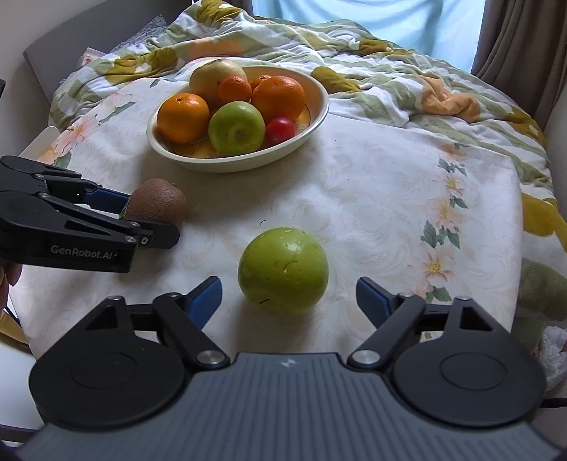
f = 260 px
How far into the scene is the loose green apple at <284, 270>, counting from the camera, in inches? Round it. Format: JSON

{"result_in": 5}

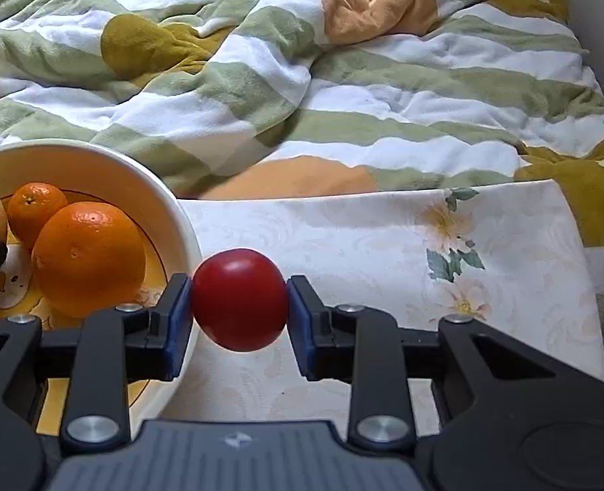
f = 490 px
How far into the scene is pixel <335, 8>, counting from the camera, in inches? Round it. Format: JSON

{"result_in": 26}

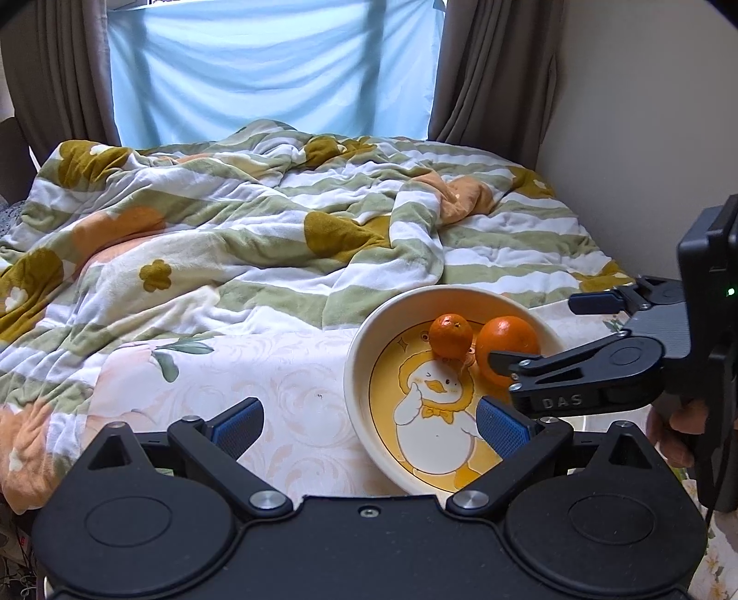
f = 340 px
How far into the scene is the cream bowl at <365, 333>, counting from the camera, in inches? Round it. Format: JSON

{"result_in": 10}

